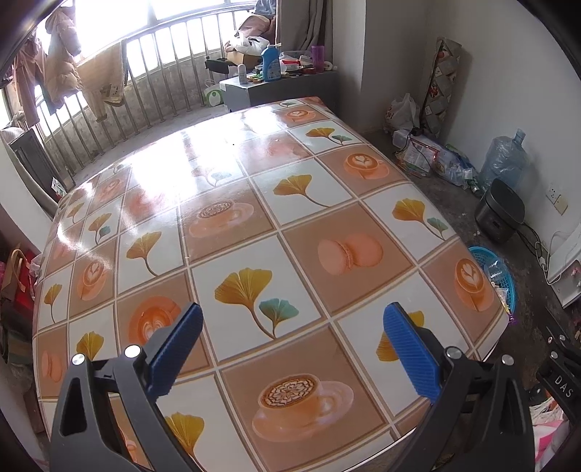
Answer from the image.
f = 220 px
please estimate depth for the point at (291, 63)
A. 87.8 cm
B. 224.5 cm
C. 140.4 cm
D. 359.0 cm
A

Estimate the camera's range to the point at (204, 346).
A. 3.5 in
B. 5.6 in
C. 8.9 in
B

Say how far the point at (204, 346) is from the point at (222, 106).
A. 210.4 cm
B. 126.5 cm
A

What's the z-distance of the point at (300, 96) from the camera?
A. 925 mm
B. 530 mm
A

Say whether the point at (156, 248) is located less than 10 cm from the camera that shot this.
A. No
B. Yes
A

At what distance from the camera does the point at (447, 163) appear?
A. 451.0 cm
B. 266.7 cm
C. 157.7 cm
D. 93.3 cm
D

